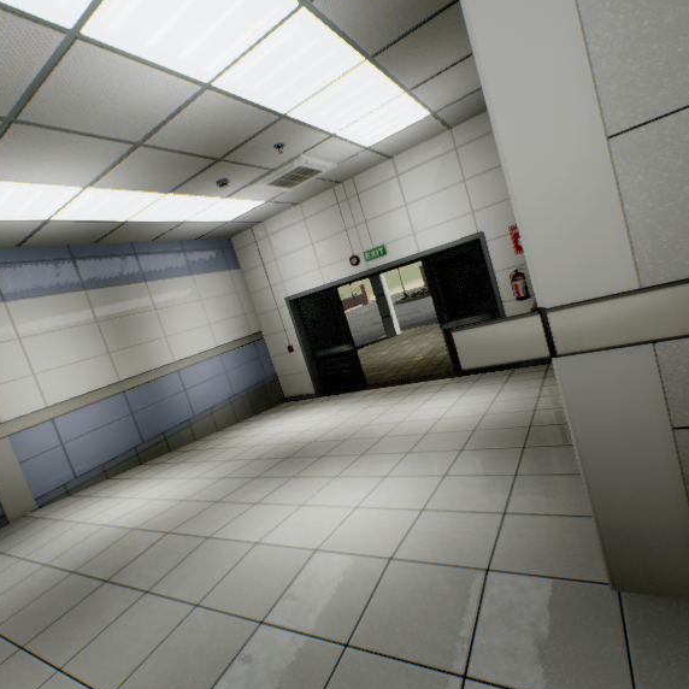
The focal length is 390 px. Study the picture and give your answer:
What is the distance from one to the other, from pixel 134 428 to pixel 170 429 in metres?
0.60

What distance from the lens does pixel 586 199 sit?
124 cm

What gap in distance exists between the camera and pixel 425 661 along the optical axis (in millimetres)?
1485

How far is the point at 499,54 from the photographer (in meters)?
1.24

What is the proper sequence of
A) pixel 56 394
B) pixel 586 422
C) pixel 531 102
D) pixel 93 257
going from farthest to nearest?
pixel 93 257 → pixel 56 394 → pixel 586 422 → pixel 531 102

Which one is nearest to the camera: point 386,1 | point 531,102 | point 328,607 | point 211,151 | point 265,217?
point 531,102

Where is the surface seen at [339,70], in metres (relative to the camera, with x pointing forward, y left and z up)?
(3.36, 0.05, 2.43)

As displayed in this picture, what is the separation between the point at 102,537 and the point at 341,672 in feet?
9.31

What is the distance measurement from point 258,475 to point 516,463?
250 centimetres

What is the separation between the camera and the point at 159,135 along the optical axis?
3.49 metres

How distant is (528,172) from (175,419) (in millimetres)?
6622

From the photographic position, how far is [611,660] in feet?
4.28

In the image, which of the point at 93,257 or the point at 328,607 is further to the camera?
the point at 93,257

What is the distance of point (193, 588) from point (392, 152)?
607 centimetres

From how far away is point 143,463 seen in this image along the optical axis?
6.00 m

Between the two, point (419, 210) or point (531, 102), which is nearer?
point (531, 102)

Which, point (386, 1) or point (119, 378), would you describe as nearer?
point (386, 1)

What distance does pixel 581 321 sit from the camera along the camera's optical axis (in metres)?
1.31

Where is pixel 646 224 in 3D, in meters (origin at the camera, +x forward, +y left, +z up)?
(1.21, -0.94, 0.38)

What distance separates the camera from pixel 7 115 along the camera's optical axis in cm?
264

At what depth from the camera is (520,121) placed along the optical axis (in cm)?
126

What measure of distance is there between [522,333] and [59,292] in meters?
6.26

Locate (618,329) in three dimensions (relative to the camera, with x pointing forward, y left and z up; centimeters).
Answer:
(127, -90, 5)
